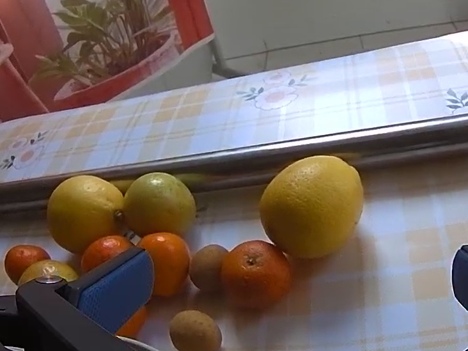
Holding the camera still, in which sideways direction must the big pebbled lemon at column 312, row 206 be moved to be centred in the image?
left

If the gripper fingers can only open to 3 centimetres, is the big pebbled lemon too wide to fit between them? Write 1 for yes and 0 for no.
1

